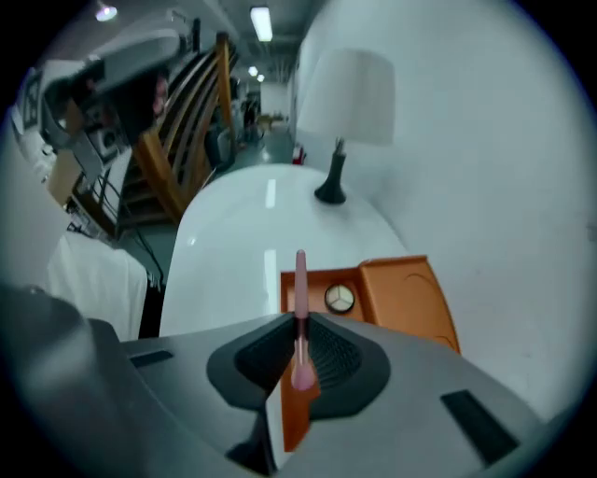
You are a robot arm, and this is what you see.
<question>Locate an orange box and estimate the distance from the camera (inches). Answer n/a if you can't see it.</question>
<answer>(406, 289), 7.0 in</answer>
